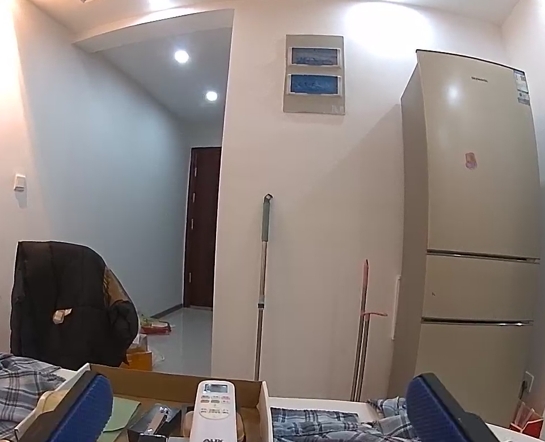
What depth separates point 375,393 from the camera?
5.161 ft

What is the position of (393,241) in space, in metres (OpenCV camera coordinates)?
(0.595, 0.087, 1.648)

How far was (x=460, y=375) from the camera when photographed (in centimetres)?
110.2

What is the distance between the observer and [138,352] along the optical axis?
2119mm

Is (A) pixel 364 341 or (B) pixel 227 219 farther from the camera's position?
(B) pixel 227 219

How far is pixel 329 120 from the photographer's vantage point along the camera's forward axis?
68.91 inches

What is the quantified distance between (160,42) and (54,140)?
3.569 ft

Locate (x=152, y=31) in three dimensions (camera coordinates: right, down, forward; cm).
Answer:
(-82.3, -138.9, 212.7)

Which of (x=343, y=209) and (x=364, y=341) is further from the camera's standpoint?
(x=343, y=209)

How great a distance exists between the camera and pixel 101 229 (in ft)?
8.838

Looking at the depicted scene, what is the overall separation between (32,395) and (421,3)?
2439mm

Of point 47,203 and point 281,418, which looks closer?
point 281,418

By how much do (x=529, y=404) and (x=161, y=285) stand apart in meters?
3.703

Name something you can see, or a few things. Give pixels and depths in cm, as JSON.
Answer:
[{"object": "green card", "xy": [122, 412], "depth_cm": 33.2}, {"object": "fridge", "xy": [475, 212], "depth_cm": 114.1}, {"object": "white AUX remote", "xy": [214, 423], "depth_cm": 26.6}]

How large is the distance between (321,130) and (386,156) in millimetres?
356

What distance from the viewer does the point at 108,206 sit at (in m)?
2.795

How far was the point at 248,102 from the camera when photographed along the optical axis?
1.825 meters

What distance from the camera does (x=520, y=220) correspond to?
1104mm
